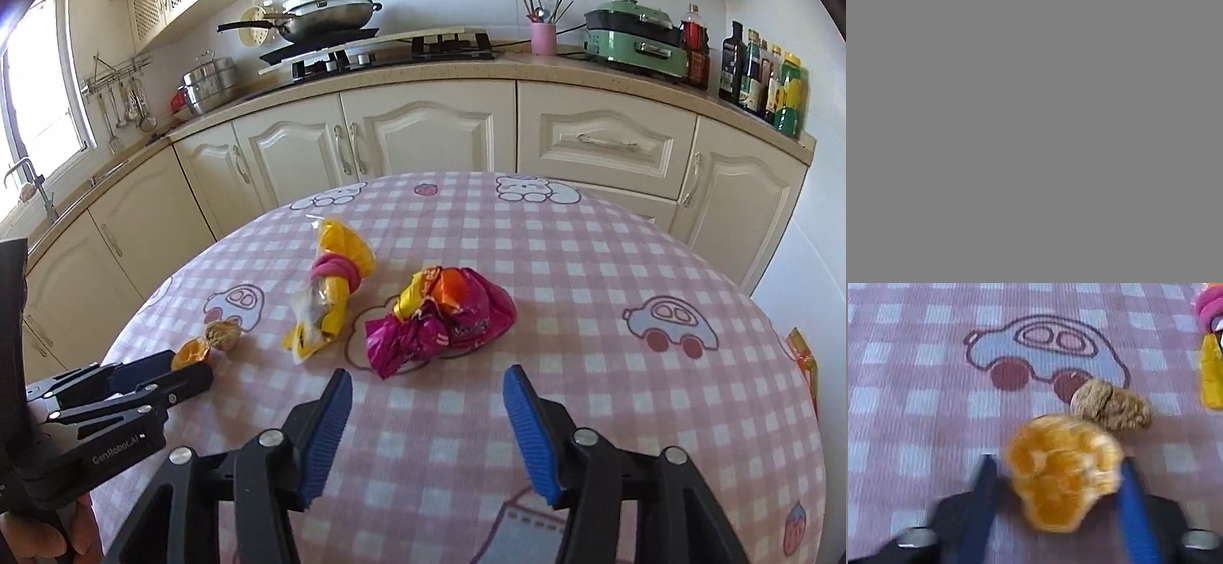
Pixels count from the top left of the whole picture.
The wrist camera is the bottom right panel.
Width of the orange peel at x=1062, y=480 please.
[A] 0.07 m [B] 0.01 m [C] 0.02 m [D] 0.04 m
D

